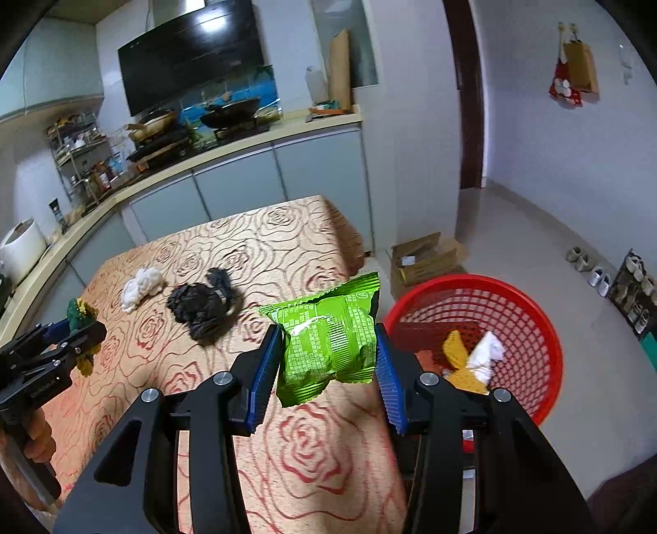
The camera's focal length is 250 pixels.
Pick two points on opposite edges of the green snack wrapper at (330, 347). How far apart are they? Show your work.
True size ~ 4.3 cm
Edge pixels: (314, 294), (342, 382)
Size in pixels = sqrt((342 - 314)**2 + (382 - 294)**2) = 92 px
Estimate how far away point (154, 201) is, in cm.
91.7
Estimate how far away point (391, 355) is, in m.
0.089
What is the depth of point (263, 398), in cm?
7.6
